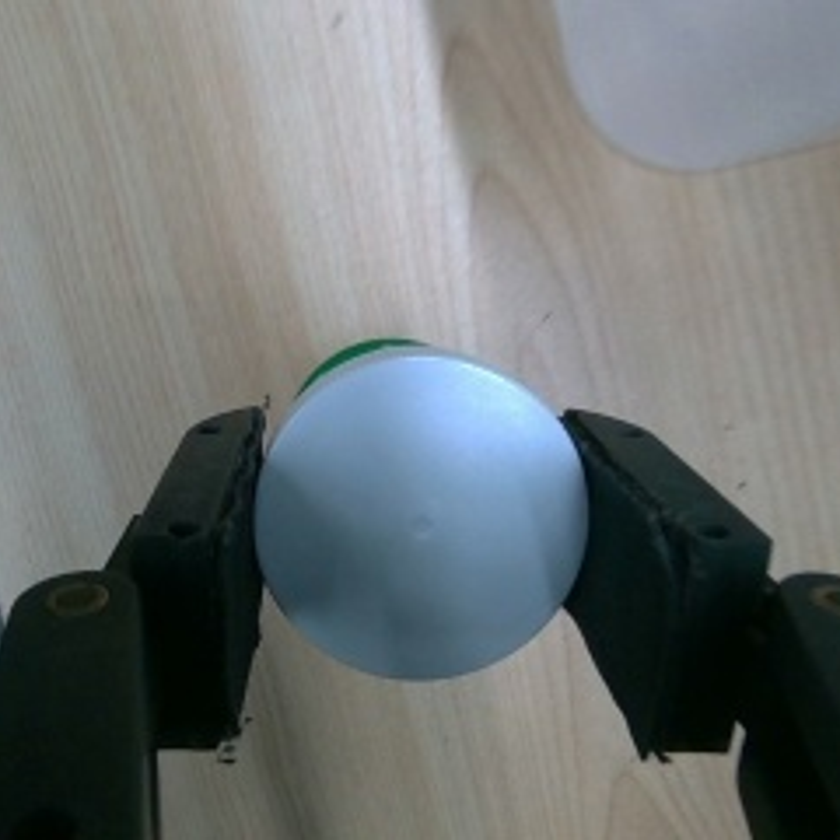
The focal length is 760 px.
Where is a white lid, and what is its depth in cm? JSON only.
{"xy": [421, 502], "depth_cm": 8.7}
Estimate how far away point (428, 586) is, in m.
0.088
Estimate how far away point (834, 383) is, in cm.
17.4
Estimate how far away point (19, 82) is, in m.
0.163
